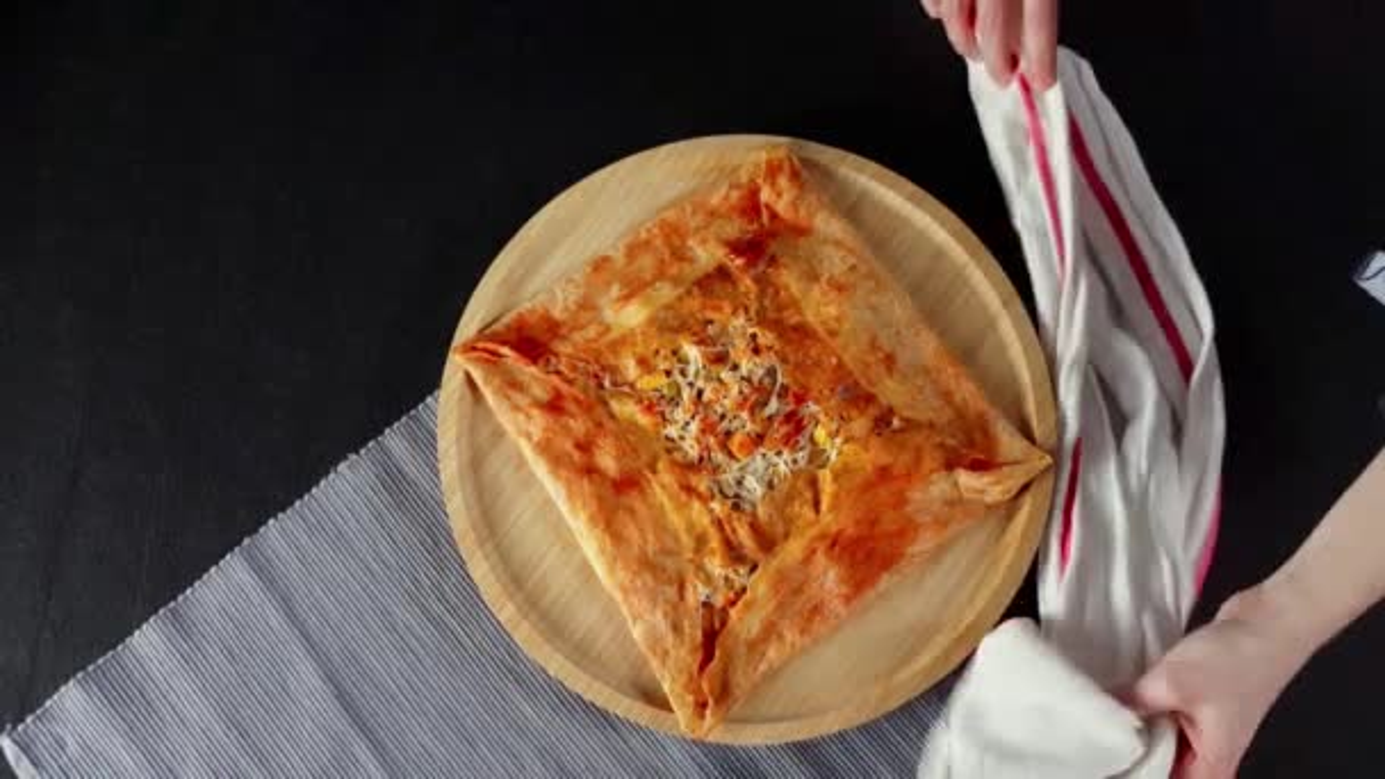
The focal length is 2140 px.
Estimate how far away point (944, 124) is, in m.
1.24
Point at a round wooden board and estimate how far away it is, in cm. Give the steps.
Location: (889, 622)
Edge pixels: (456, 527), (1049, 386)
Apparent size = sqrt((1049 - 456)^2 + (527 - 386)^2) = 610 px
Real size: about 32.0 cm
Depth = focal length * real size / apparent size = 2140 * 32.0 / 610 = 112.3 cm
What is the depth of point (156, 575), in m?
1.21
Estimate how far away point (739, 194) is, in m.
1.14
